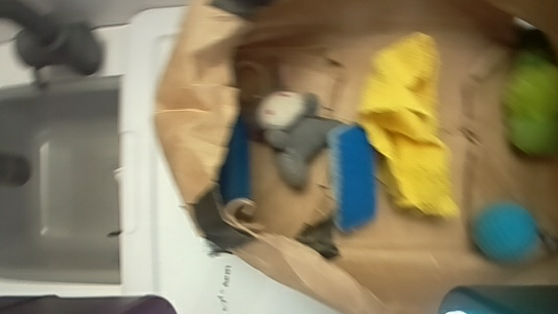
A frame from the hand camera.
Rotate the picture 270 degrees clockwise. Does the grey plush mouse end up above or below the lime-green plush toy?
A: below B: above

A

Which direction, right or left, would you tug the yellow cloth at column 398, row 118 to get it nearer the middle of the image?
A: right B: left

B

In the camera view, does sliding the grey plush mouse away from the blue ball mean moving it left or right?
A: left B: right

A

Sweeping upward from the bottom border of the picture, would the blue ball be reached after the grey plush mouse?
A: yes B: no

B

